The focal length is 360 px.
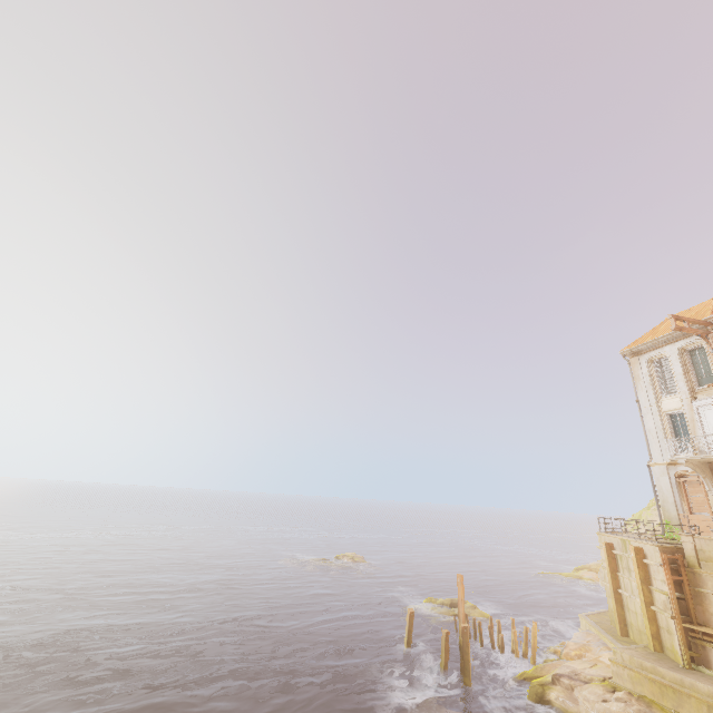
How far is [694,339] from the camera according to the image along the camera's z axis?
76.0ft

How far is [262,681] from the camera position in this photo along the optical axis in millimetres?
20656

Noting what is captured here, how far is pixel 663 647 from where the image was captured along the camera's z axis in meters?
18.2

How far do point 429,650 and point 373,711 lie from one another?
9.84 m

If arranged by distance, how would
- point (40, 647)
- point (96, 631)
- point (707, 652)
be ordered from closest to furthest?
point (707, 652)
point (40, 647)
point (96, 631)

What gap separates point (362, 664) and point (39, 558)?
162ft

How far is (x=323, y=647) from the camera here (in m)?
25.7

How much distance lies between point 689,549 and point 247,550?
63.7 m

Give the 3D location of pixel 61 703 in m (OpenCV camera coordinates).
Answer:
(-14.41, 16.97, 17.44)

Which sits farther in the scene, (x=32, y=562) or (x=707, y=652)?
(x=32, y=562)

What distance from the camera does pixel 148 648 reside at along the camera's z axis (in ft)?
78.0

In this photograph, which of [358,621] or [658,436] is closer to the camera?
[658,436]

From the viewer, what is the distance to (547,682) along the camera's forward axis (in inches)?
755

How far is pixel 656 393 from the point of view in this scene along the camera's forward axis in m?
25.2

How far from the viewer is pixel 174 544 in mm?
65875

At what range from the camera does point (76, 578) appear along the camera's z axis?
39188 mm

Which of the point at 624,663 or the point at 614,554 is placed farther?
the point at 614,554

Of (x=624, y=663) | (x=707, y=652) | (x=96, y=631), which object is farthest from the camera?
(x=96, y=631)

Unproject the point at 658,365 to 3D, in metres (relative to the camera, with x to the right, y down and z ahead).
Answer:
(21.42, 0.67, 25.25)

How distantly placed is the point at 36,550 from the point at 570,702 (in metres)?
68.2

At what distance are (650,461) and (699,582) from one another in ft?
30.7

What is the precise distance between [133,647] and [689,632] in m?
32.0

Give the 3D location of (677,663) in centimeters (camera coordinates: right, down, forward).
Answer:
(1530, 1461, 1697)
